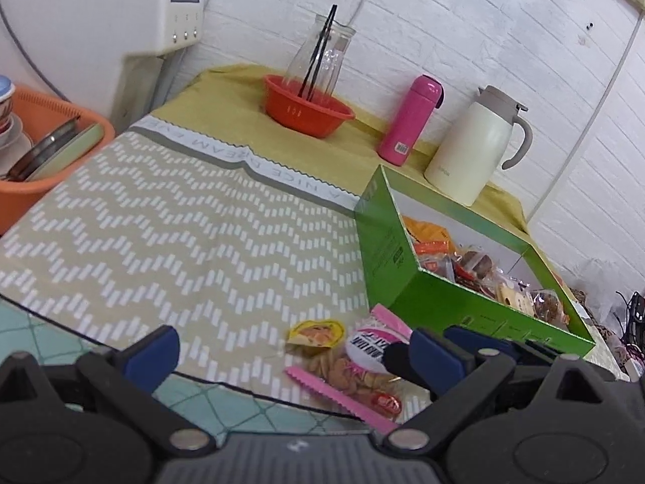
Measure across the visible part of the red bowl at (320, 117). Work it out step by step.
Actual span ≈ 14.2 cm
Opposite edges: (266, 94), (340, 124)
Span in the image = √((340 - 266)² + (124 - 94)²) = 80 px
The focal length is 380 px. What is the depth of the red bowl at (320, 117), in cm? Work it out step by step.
Depth = focal length × actual span / span in the image = 380 × 14.2 / 80 = 67.5 cm
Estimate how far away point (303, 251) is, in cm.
35.1
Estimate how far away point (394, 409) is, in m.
0.196
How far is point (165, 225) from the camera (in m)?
0.294
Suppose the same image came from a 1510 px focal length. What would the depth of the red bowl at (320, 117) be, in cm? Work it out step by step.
Depth = focal length × actual span / span in the image = 1510 × 14.2 / 80 = 268.0 cm
